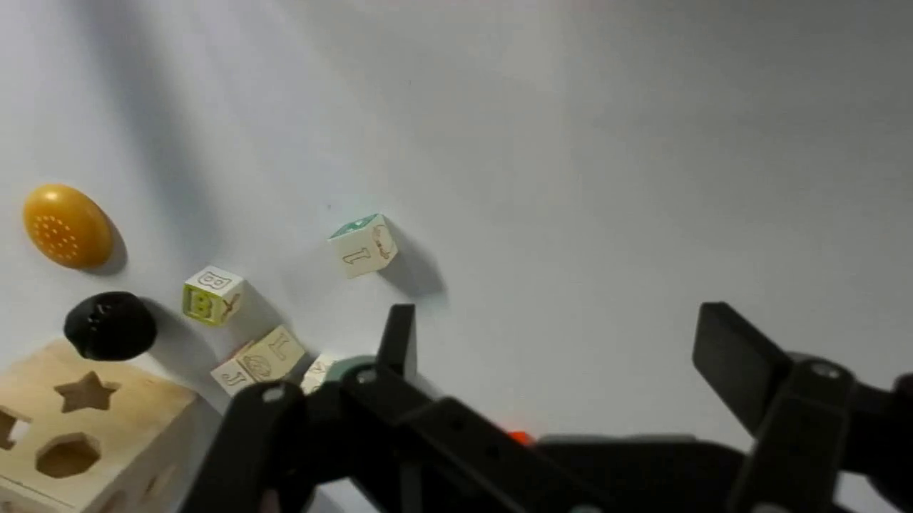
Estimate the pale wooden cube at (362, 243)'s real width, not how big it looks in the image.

3.8 cm

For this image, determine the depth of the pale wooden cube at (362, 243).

34.0 cm

